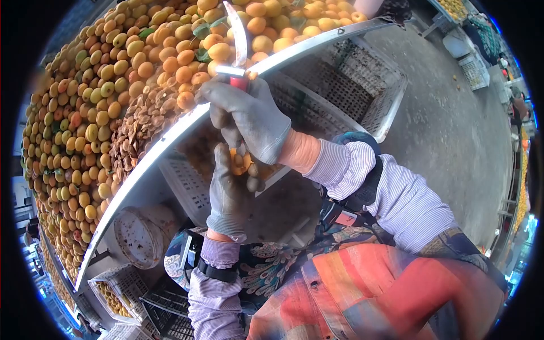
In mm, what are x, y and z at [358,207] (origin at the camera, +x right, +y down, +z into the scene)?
(115, 46, 225)

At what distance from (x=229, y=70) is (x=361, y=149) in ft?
0.577

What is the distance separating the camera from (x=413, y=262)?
12.5 centimetres

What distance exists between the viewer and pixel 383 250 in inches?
7.14

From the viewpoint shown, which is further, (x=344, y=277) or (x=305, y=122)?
(x=305, y=122)

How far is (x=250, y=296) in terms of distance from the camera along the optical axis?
1.004ft

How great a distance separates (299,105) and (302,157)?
1.496 ft

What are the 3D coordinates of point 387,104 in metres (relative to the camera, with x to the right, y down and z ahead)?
(0.409, -0.263, 0.507)

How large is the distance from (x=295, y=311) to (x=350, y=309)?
0.085 metres

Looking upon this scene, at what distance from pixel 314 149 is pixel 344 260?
0.585 feet

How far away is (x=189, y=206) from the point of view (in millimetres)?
455

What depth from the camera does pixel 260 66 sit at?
25.0 centimetres

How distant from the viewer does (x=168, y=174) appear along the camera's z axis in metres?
0.446

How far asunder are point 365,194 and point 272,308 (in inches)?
8.99

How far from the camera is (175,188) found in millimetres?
443

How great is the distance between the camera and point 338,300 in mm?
175

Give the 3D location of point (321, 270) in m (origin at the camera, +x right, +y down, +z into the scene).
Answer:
(0.069, 0.147, 0.235)

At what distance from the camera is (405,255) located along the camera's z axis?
0.472 feet

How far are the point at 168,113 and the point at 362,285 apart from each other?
42.8 centimetres
